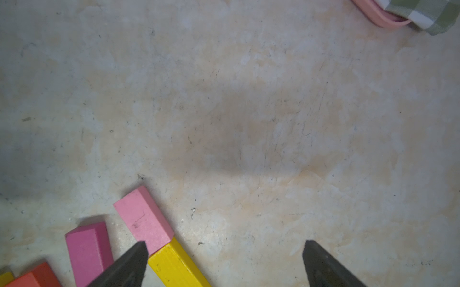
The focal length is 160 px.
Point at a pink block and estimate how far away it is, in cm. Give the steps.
Pixel: (136, 207)
Endpoints: (127, 194), (162, 246)
Size in pixels = √((162 - 127)² + (246 - 194)²) = 63 px
Physical size ≈ 5.8 cm
Distance = focal length · physical size / size in pixels = 160 · 5.8 / 63 = 14.7 cm
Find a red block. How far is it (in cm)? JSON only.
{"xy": [40, 277], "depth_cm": 15.4}
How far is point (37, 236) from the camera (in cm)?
16.1
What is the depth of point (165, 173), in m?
0.169
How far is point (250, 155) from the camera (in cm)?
17.7
